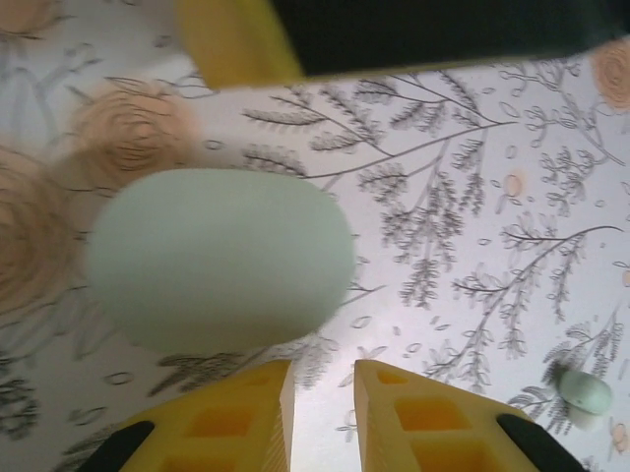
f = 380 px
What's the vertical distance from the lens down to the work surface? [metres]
0.109 m

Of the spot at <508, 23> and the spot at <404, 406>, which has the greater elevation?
the spot at <508, 23>

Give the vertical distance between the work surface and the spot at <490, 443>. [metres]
0.065 m

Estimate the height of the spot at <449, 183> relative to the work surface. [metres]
0.000 m

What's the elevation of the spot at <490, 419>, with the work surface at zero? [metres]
0.061 m

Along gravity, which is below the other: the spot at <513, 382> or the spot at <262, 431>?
the spot at <513, 382>

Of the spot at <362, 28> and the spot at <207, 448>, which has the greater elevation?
the spot at <362, 28>

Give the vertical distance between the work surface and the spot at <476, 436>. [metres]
0.063 m

